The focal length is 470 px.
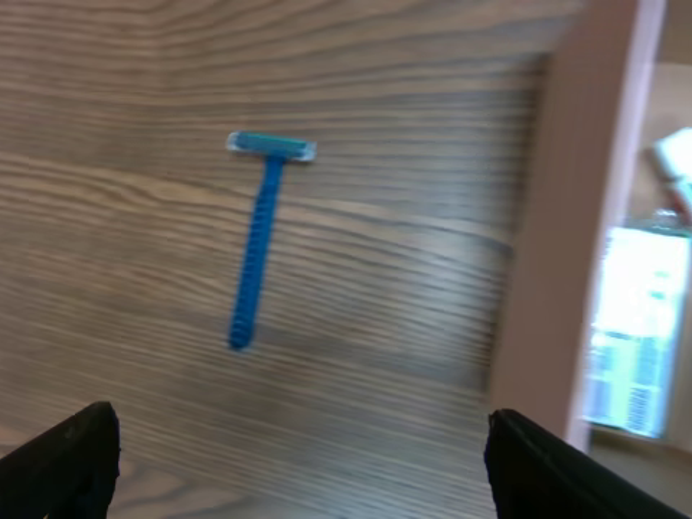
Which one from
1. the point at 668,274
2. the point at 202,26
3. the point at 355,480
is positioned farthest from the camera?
the point at 202,26

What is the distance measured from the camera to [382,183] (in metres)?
0.248

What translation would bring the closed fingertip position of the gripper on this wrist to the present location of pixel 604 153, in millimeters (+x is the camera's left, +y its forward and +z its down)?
(-89, 58, -67)

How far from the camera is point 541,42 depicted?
0.805 ft

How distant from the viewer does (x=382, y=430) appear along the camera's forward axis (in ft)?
0.787

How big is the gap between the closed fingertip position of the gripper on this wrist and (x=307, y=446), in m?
0.161

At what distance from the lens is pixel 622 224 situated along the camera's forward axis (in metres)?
0.235

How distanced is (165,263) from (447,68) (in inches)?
7.27

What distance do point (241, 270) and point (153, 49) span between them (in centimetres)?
14.1

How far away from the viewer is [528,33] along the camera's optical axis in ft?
0.808

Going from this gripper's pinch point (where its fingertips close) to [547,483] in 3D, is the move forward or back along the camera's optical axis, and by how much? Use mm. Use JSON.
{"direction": "back", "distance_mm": 19}

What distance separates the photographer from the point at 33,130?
0.268 metres

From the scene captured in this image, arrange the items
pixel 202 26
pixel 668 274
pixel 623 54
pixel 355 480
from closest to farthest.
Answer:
pixel 623 54, pixel 668 274, pixel 355 480, pixel 202 26

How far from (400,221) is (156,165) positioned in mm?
141

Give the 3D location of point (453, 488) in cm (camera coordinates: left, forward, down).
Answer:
(-5.3, 23.5, 11.3)

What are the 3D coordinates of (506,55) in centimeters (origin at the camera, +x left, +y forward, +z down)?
(-8.2, 24.7, -10.4)

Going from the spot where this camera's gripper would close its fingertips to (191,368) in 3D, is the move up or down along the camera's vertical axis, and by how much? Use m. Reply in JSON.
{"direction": "down", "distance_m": 0.026}

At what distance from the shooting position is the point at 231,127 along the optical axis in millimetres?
257

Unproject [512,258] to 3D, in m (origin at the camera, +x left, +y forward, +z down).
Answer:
(-0.082, 0.240, 0.000)

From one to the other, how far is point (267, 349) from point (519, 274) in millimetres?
131

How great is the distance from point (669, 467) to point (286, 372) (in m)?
0.185

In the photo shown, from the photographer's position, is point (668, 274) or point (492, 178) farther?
point (492, 178)

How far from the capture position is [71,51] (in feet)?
0.883

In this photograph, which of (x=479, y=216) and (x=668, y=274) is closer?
(x=668, y=274)

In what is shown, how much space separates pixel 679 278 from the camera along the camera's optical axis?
0.207 meters

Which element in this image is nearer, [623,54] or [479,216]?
[623,54]

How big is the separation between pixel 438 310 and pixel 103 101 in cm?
22.6
